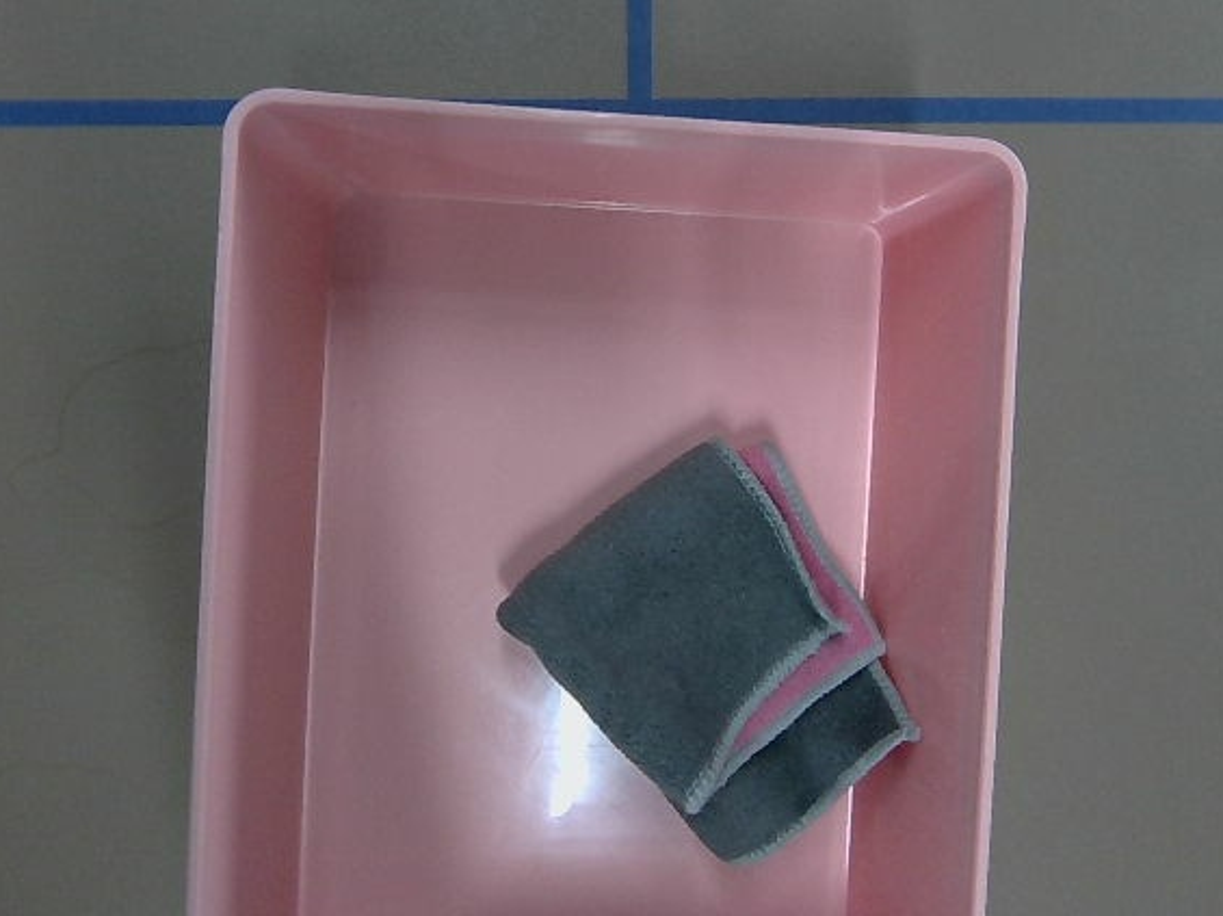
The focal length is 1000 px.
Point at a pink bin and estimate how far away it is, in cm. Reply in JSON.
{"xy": [269, 529], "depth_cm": 34.8}
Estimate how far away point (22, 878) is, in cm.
39.7
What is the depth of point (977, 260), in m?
0.334
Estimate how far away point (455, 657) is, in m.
0.404
